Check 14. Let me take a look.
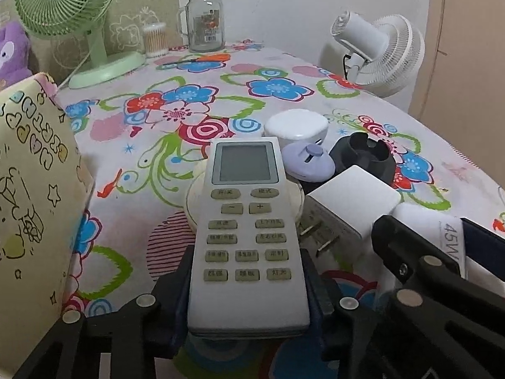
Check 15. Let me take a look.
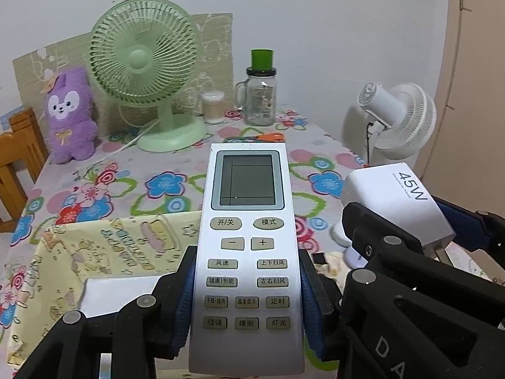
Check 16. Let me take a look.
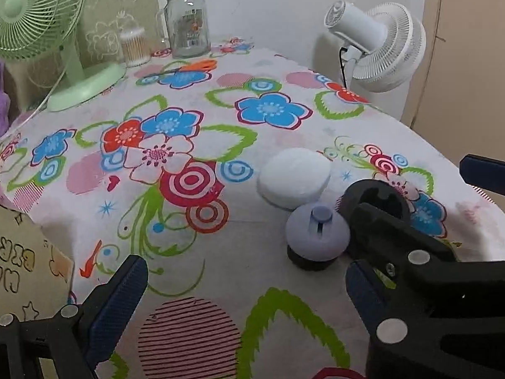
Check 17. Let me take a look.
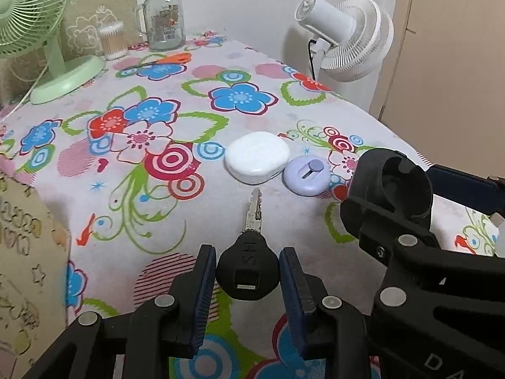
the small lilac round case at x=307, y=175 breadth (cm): 4.1
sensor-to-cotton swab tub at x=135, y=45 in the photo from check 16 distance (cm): 42.6
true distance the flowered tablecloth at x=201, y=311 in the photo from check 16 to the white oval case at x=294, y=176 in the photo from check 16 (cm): 10.6
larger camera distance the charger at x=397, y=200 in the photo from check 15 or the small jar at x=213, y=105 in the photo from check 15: small jar
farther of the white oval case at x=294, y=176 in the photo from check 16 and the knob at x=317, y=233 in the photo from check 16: white oval case
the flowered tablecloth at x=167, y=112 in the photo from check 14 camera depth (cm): 26.5
